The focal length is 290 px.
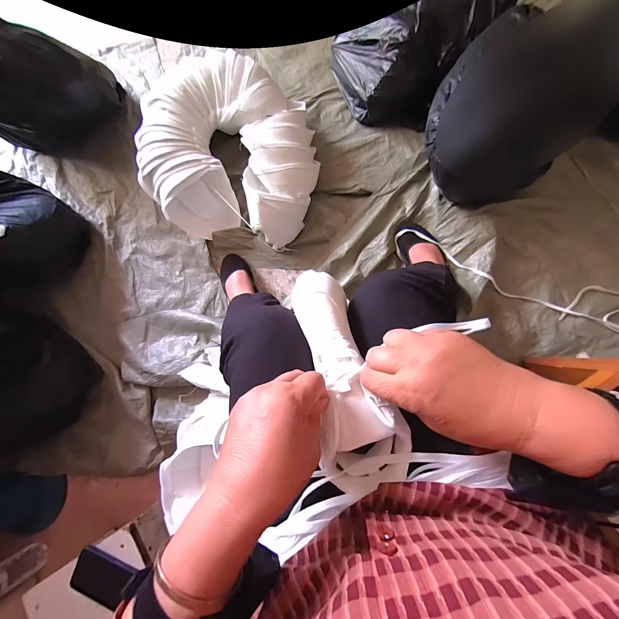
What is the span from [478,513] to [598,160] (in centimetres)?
99.4

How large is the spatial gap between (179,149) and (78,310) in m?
0.557

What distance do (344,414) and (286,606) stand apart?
0.501 ft

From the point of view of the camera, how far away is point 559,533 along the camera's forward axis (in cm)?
26.0

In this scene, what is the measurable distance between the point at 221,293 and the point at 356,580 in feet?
2.432

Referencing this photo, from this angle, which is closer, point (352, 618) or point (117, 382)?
point (352, 618)

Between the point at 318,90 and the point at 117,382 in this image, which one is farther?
the point at 318,90

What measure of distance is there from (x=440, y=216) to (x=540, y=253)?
0.281m

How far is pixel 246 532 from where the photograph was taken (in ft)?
0.638

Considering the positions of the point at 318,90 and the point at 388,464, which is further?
the point at 318,90

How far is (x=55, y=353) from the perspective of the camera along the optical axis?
0.810m

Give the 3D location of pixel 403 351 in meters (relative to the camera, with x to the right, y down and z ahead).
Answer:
(0.078, 0.035, 0.240)

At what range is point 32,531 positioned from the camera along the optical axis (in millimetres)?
769

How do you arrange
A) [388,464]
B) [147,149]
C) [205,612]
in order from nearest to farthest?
[205,612], [388,464], [147,149]

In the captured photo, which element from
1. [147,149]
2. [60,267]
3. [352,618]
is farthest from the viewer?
[60,267]

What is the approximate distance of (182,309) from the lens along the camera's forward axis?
82.8cm

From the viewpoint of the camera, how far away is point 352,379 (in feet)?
0.954

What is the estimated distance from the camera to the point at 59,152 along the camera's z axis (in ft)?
3.107

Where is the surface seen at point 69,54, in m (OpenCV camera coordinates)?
(-0.625, -0.664, 0.757)

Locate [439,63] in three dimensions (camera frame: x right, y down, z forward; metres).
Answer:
(0.323, -0.612, 0.723)

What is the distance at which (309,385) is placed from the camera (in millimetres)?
248

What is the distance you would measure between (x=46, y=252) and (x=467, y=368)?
1064 millimetres

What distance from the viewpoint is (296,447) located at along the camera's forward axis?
0.730 feet
